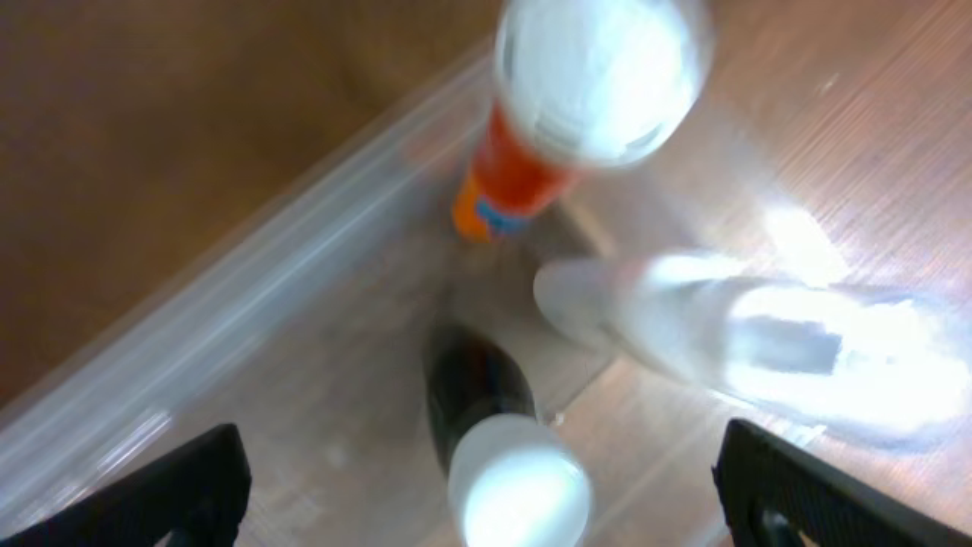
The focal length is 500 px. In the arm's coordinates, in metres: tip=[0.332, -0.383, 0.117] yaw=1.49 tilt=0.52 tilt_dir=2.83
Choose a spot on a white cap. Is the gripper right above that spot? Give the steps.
White cap: at (602, 76)
Spot straight below the gripper: (474, 426)
Gap right in the picture ≈ 0.018 m
Gap up in the picture ≈ 0.066 m
Picture right, in the arm's axes = (cos(yaw), sin(yaw)) = (cos(1.49), sin(1.49)) = (0.081, 0.997)
Picture up, in the arm's axes = (-sin(yaw), cos(yaw)) = (-0.997, 0.081)
Move = gap right × picture right + gap up × picture up = 0.018 × (0.081, 0.997) + 0.066 × (-0.997, 0.081) = (-0.064, 0.023) m
Target = tip + move = (0.332, -0.383) + (-0.064, 0.023) = (0.268, -0.360) m
Distance to move = √((-0.064)² + 0.023²) = 0.068 m
Lined up (within 0.02 m)? 0.068 ≥ 0.02, so no
